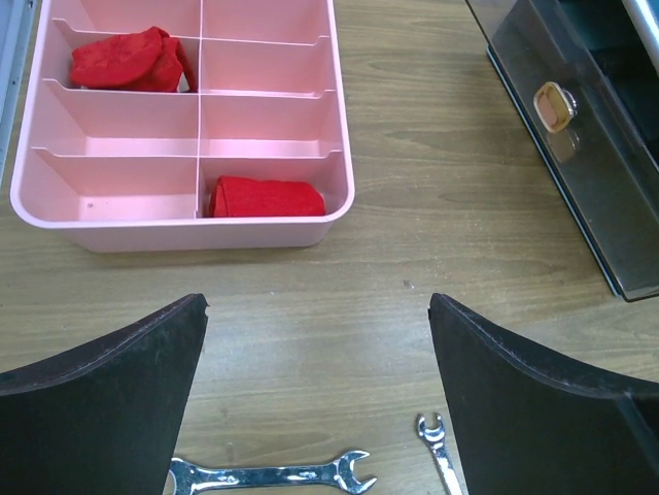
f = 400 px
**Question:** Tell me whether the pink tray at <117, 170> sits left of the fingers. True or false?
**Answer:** True

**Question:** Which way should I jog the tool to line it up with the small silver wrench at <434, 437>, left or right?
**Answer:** Right

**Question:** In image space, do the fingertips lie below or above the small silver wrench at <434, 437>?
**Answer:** Above

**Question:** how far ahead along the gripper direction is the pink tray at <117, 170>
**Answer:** Approx. 17.6 centimetres

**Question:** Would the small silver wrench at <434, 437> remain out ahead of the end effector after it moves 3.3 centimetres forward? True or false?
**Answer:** False

